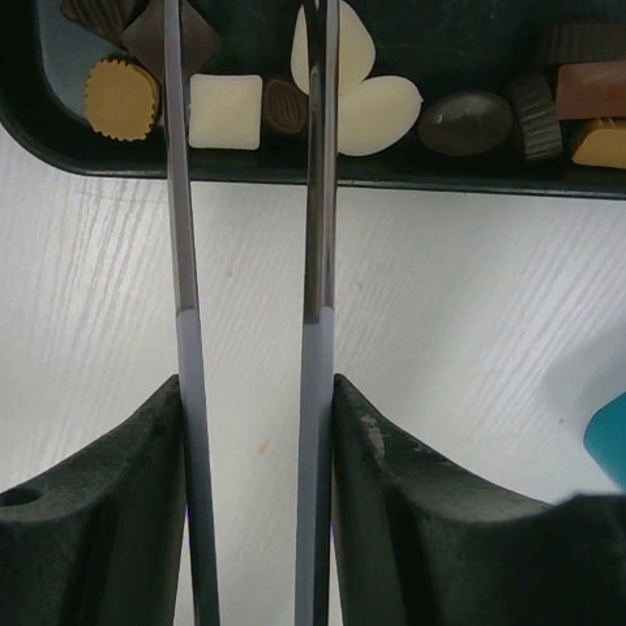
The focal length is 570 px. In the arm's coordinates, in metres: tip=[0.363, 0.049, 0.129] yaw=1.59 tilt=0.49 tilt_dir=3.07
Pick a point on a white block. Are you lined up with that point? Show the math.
White block: at (223, 114)
Where the gripper would land: (247, 256)
Error right in the image ~ -0.009 m
Error up in the image ~ 0.063 m
Image right, in the arm's axes = (cos(yaw), sin(yaw)) = (cos(1.59), sin(1.59)) = (-0.019, 1.000)
Image up, in the arm's axes = (-sin(yaw), cos(yaw)) = (-1.000, -0.019)
Move = error right * image right + error up * image up = -0.009 * (-0.019, 1.000) + 0.063 * (-1.000, -0.019) = (-0.063, -0.010) m
New position = tip + move = (0.363, 0.049) + (-0.063, -0.010) = (0.300, 0.039) m
Length of the move = sqrt((-0.063)**2 + (-0.010)**2) = 0.064 m
Lined up (within 0.02 m)? 0.064 >= 0.02, so no
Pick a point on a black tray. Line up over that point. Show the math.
Black tray: at (450, 42)
Where the gripper would land: (247, 256)
Error right in the image ~ 0.083 m
Error up in the image ~ 0.088 m
Image right, in the arm's axes = (cos(yaw), sin(yaw)) = (cos(1.59), sin(1.59)) = (-0.019, 1.000)
Image up, in the arm's axes = (-sin(yaw), cos(yaw)) = (-1.000, -0.019)
Move = error right * image right + error up * image up = 0.083 * (-0.019, 1.000) + 0.088 * (-1.000, -0.019) = (-0.090, 0.081) m
New position = tip + move = (0.363, 0.049) + (-0.090, 0.081) = (0.273, 0.130) m
Length of the move = sqrt((-0.090)**2 + 0.081**2) = 0.121 m
Lined up before moving (within 0.02 m)? 0.121 >= 0.02, so no
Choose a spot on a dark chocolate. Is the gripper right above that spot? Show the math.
Dark chocolate: at (144, 38)
Where the gripper would land: (247, 256)
Error right in the image ~ -0.036 m
Error up in the image ~ 0.089 m
Image right, in the arm's axes = (cos(yaw), sin(yaw)) = (cos(1.59), sin(1.59)) = (-0.019, 1.000)
Image up, in the arm's axes = (-sin(yaw), cos(yaw)) = (-1.000, -0.019)
Move = error right * image right + error up * image up = -0.036 * (-0.019, 1.000) + 0.089 * (-1.000, -0.019) = (-0.088, -0.038) m
New position = tip + move = (0.363, 0.049) + (-0.088, -0.038) = (0.275, 0.011) m
Length of the move = sqrt((-0.088)**2 + (-0.038)**2) = 0.096 m
Lined up (within 0.02 m)? 0.096 >= 0.02, so no
